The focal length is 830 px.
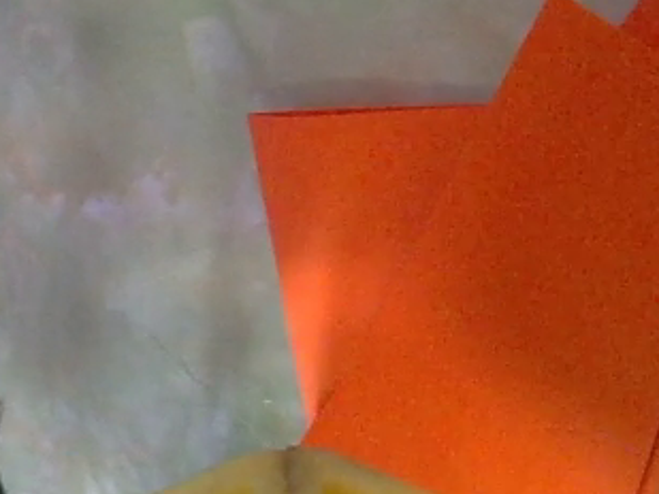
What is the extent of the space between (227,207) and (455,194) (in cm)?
5.4

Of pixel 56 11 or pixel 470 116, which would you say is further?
pixel 56 11

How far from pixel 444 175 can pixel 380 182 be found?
0.012 meters

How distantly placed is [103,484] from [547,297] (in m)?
0.161

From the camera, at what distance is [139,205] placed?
0.556ft

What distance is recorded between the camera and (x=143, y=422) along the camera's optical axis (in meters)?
0.197

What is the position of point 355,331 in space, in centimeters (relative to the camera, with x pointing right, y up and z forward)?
(0.4, -1.3, 13.2)

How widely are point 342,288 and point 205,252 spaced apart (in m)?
0.037

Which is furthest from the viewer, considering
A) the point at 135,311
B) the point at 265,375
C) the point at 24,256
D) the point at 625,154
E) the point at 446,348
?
the point at 24,256

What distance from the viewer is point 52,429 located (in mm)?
240

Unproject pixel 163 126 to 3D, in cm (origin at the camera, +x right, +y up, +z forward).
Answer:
(-3.2, 2.3, 15.5)

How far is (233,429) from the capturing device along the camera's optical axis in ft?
0.556

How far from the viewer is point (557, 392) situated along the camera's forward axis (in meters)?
0.106

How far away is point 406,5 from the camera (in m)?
0.107

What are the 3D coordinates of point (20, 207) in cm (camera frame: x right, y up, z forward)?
(-8.1, 1.0, 21.2)

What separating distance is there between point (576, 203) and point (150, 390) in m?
0.122

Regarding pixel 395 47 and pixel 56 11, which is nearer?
pixel 395 47

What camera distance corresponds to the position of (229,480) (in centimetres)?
8.5

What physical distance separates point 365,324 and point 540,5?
0.056 m

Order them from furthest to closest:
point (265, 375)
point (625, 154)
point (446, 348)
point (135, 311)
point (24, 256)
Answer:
point (24, 256), point (135, 311), point (265, 375), point (446, 348), point (625, 154)

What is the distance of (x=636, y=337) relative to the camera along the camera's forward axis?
9.7 centimetres

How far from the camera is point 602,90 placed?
91 millimetres
